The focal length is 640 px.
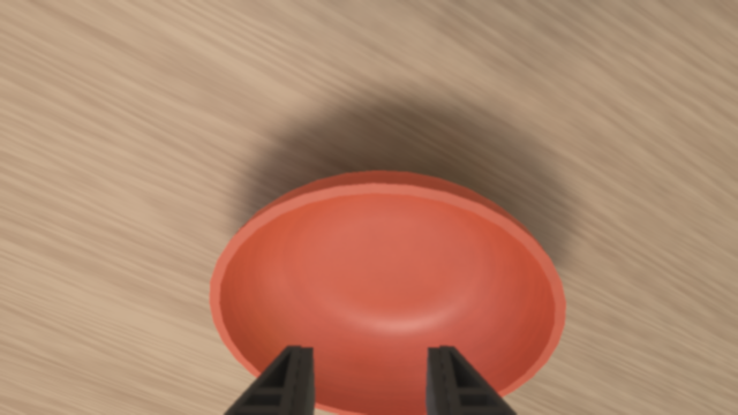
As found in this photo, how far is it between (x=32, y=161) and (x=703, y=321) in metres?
0.227

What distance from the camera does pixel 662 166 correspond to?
0.183 metres

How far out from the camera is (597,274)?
212 millimetres

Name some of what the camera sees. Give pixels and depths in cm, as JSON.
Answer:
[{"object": "bowl", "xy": [388, 288], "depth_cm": 21.7}]

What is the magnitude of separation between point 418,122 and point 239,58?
51 millimetres

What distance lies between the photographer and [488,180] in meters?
0.190

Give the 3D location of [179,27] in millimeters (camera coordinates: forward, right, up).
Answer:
(165, -49, 46)

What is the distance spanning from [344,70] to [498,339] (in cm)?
10.3

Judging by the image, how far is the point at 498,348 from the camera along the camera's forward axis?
0.213 m

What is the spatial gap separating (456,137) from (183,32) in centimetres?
7.8

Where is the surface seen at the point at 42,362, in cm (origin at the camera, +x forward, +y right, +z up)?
(26.4, -13.5, -6.4)

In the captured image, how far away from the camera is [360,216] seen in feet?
0.646

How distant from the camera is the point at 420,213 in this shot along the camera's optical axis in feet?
0.639

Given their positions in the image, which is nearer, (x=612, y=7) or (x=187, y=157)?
(x=612, y=7)

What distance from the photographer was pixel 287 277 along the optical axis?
0.212 meters

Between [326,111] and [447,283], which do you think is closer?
[326,111]

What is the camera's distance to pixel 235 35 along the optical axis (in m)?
0.165

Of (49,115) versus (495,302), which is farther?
(495,302)
